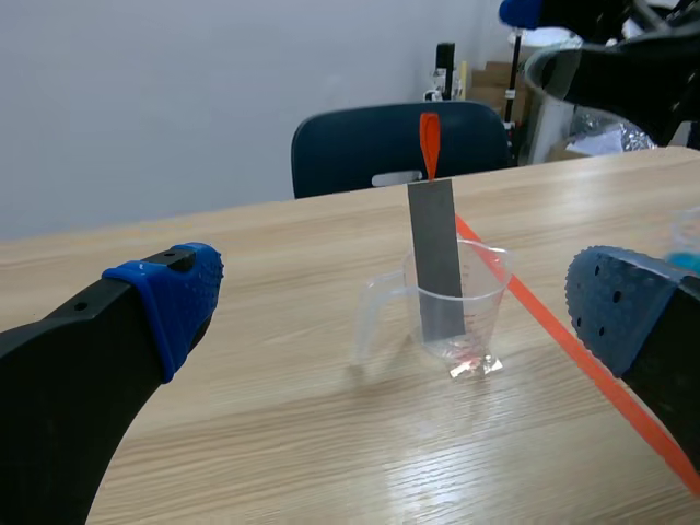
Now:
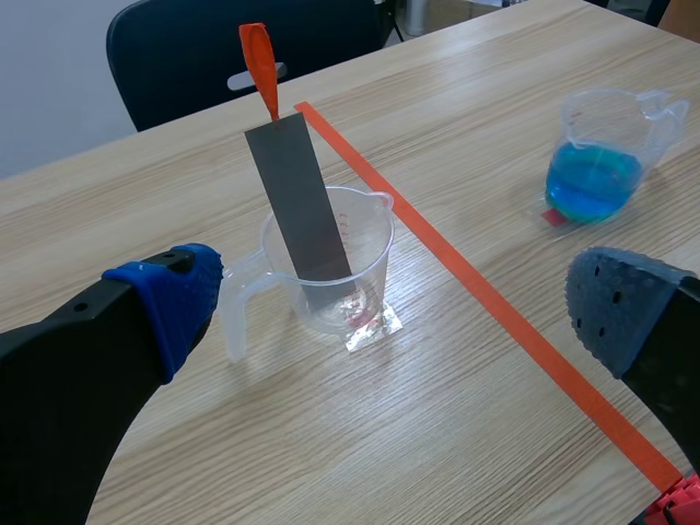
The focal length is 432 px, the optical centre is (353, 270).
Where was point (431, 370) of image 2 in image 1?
[526, 408]
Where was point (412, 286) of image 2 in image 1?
[516, 341]
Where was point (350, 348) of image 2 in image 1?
[453, 376]
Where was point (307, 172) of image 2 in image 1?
[446, 223]
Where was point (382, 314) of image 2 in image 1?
[485, 357]
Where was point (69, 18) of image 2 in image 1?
[260, 124]
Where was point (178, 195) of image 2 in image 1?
[326, 243]
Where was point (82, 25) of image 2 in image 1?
[267, 130]
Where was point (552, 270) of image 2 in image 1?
hidden
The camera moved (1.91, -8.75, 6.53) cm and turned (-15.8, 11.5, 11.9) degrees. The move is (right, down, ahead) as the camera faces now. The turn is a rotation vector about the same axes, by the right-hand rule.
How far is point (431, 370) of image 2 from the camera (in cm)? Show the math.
Match in image 1: (526, 408)
Lens distortion: small
Without the rotation = (526, 408) rotated by (15.8, -11.5, -11.9) degrees = (438, 255)
Disparity in y = 255 - 370 = -115 px
Pixels from centre = 255 - 270 = -15 px
Depth = (focal length * move down - pixels from centre * move ahead) / disparity = (432 * (-8.75) - (-15) * 6.53) / (-115) = (-3780 - (-97.95)) / (-115) = -3682.05 / (-115) = 32.0 cm
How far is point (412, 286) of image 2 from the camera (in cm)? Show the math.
Match in image 1: (516, 341)
Lens distortion: small
Without the rotation = (516, 341) rotated by (15.8, -11.5, -11.9) degrees = (421, 196)
Disparity in y = 196 - 286 = -90 px
Pixels from centre = 196 - 270 = -74 px
Depth = (focal length * move down - pixels from centre * move ahead) / disparity = (432 * (-8.75) - (-74) * 6.53) / (-90) = (-3780 - (-483.22)) / (-90) = -3296.78 / (-90) = 36.6 cm
